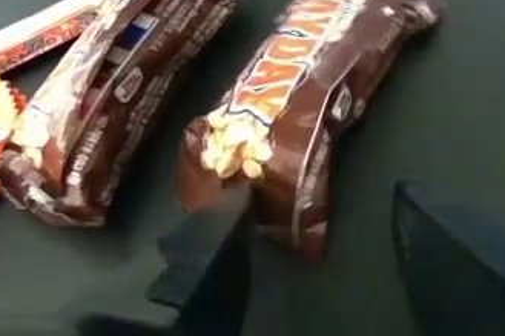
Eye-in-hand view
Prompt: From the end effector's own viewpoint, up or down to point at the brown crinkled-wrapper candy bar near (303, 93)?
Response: Up

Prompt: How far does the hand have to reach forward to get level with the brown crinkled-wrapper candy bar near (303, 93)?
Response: Roughly 0.007 m

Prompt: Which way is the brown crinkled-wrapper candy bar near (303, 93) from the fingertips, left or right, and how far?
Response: Left 0.006 m

